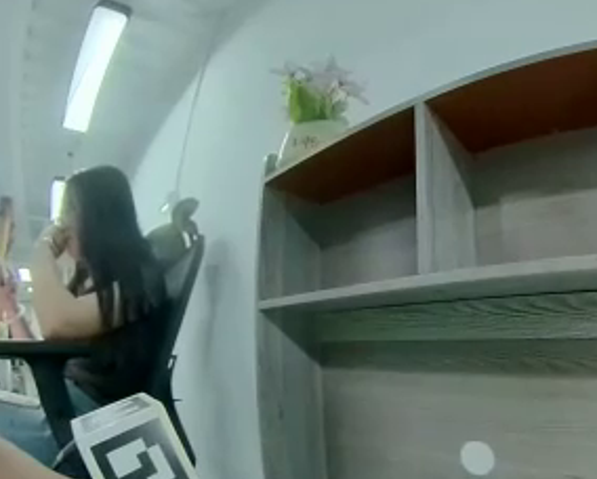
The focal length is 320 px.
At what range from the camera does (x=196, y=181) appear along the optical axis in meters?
1.398

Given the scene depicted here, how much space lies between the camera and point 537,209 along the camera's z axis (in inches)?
13.16

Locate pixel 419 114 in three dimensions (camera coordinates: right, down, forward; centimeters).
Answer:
(12.7, -14.9, 35.6)

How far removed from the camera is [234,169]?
111.1 centimetres

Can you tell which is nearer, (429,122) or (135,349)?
(429,122)

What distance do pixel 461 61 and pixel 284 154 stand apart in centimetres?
33.4

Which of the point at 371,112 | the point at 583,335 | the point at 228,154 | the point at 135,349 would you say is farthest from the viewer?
the point at 228,154

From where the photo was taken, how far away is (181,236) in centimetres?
99.4

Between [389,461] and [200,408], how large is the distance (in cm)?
79.9

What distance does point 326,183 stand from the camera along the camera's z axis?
1.898 ft

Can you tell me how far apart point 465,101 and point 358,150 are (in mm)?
168

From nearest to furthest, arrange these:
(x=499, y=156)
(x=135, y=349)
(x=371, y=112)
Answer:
(x=499, y=156)
(x=371, y=112)
(x=135, y=349)

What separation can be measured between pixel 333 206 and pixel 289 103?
19.9cm

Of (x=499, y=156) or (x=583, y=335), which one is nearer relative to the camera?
(x=583, y=335)

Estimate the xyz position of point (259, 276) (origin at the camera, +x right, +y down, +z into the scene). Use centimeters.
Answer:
(-6.4, 5.8, 54.7)

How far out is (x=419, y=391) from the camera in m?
0.395

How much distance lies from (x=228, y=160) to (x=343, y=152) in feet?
2.520

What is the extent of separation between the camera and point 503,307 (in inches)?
12.58

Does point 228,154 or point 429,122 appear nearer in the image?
point 429,122

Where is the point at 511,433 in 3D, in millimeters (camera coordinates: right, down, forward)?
(249, 229, 273)

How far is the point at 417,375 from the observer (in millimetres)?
405

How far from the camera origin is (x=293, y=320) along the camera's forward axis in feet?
1.836

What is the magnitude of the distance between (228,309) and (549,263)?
33.64 inches
